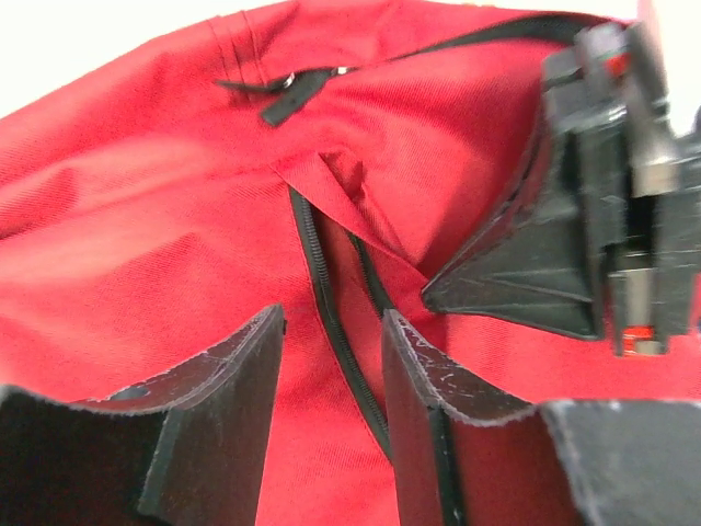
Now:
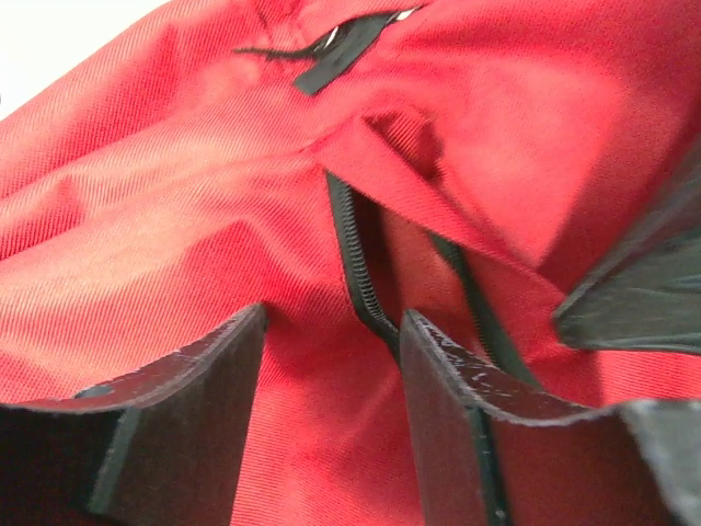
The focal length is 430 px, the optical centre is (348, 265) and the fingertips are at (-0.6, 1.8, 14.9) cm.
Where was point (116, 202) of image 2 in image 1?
[111, 192]
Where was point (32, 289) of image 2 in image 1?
[39, 260]
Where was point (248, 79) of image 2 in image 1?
[222, 103]
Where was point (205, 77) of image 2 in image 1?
[187, 97]
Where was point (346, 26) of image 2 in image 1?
[300, 74]
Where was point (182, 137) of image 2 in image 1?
[169, 145]
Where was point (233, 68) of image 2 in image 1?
[211, 93]
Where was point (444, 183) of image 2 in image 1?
[364, 200]
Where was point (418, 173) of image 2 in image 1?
[347, 193]
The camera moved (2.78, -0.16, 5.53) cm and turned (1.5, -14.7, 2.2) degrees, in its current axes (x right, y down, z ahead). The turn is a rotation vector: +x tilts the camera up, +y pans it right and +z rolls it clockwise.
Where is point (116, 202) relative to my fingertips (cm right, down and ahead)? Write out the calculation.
In image 1: (111, 192)
Lens distortion: small
With the camera's turn undone = (111, 192) rotated by (-1.5, 14.7, -2.2) degrees = (238, 216)
Shift in x = 238 − 116 = 122 px
Pixels from centre = 238 − 348 = -110 px
Depth = (focal length × move right − pixels from centre × move ahead) ÷ shift = (430 × 2.78 − (-110) × 5.53) ÷ 122 = (1195.4 − (-608.3)) ÷ 122 = 1803.7 ÷ 122 = 14.8 cm
Right of the camera = (x − centre x) × depth ÷ focal length = (116 − 348) × 14.8 ÷ 430 = -8.0 cm
Down from the camera = (y − centre y) × depth ÷ focal length = (202 − 265) × 14.8 ÷ 430 = -2.2 cm
Offset = (right, down, depth) − fingertips = (-8.0, -2.2, 14.8) − (-0.6, 1.8, 14.9) = (-7.4, -4.0, -0.1) cm
Between the fingers? no
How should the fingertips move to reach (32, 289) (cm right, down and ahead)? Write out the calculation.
In image 1: (39, 260)
Lens distortion: small
With the camera's turn undone = (39, 260) rotated by (-1.5, 14.7, -2.2) degrees = (183, 280)
Shift in x = 183 − 32 = 151 px
Pixels from centre = 183 − 348 = -165 px
Depth = (focal length × move right − pixels from centre × move ahead) ÷ shift = (430 × 2.78 − (-165) × 5.53) ÷ 151 = (1195.4 − (-912.45)) ÷ 151 = 2107.85 ÷ 151 = 14.0 cm
Right of the camera ≈ -10.5 cm
Down from the camera ≈ 0.8 cm
Offset = (right, down, depth) − fingertips = (-10.5, 0.8, 14.0) − (-0.6, 1.8, 14.9) = (-9.9, -1.0, -0.9) cm
Between the fingers? no
